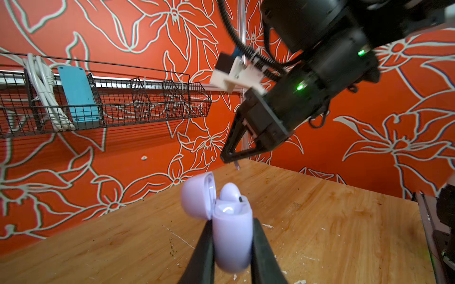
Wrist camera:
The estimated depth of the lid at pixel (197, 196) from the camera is 8.4cm.
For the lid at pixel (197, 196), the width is 2.0cm.
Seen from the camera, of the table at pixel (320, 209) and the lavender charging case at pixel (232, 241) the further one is the table.
